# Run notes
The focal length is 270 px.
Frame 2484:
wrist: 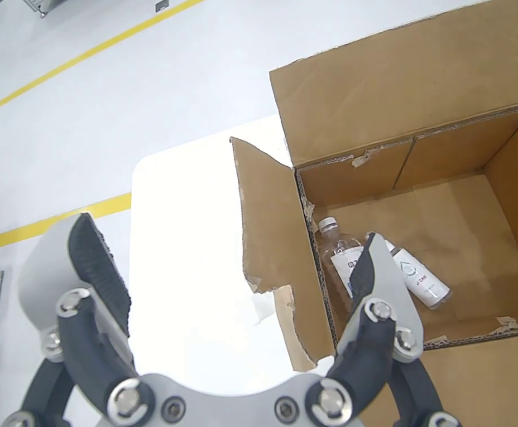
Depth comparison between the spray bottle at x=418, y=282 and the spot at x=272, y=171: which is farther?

spray bottle at x=418, y=282

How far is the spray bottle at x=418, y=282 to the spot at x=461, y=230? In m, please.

0.117

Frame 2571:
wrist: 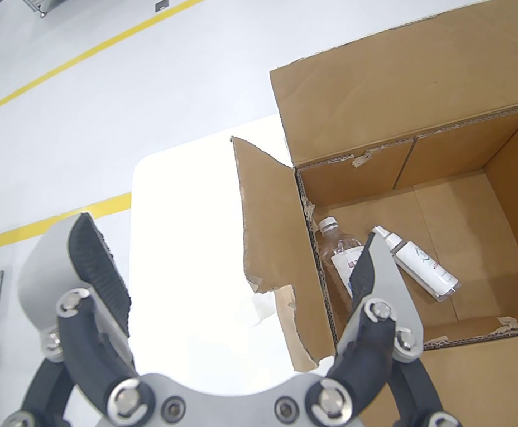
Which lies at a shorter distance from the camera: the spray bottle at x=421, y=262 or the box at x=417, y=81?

box

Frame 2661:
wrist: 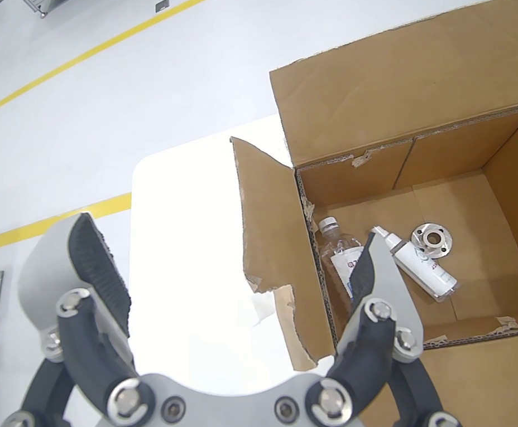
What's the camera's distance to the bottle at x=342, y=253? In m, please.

0.412

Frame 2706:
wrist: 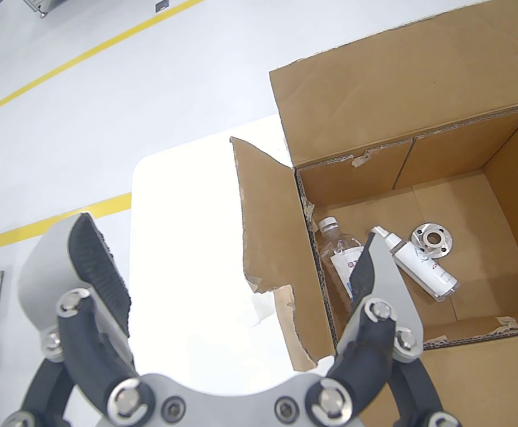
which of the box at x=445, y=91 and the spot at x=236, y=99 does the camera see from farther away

spot at x=236, y=99

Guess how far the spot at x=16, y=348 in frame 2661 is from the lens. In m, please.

1.254

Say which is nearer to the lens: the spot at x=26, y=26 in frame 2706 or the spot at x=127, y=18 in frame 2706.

spot at x=127, y=18 in frame 2706

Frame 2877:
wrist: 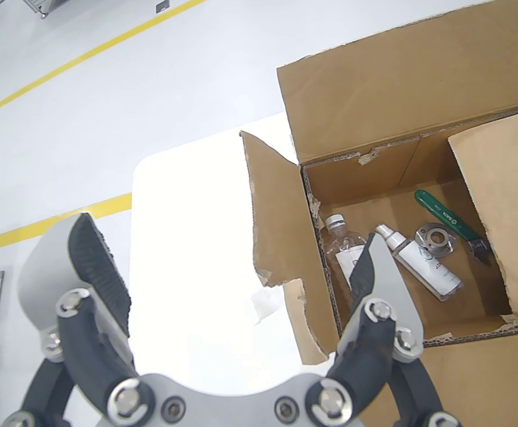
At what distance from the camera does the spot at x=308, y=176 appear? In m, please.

0.393

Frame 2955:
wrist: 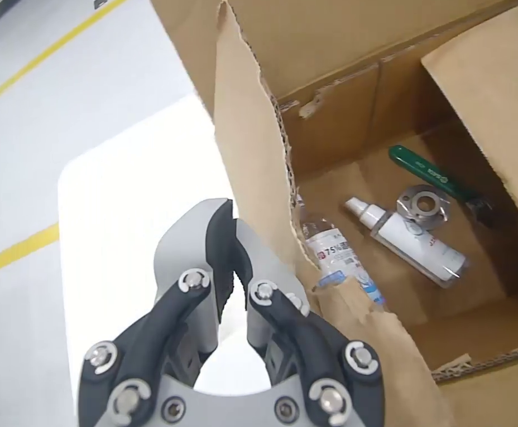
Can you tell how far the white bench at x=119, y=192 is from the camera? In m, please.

0.470

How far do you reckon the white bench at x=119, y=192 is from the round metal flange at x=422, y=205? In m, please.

0.471

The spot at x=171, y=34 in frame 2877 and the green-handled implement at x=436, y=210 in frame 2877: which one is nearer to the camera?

green-handled implement at x=436, y=210 in frame 2877

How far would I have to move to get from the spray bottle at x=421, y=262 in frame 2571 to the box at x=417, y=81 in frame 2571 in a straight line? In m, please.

0.245

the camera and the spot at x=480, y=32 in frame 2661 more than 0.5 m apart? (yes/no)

No

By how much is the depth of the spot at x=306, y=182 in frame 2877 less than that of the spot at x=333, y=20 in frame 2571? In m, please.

1.127

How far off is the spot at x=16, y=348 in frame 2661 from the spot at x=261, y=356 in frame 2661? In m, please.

1.630

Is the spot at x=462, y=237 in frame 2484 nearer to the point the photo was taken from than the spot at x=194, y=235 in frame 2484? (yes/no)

Yes

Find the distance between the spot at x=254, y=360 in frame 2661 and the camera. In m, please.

0.444

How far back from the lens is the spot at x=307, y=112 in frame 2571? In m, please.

0.339

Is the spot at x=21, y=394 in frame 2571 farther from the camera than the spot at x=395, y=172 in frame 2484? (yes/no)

Yes

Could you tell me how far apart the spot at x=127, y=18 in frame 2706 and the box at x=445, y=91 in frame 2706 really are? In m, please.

2.580

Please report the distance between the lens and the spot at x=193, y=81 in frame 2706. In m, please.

1.595

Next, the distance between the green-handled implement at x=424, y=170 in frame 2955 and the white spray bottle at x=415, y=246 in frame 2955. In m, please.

0.101

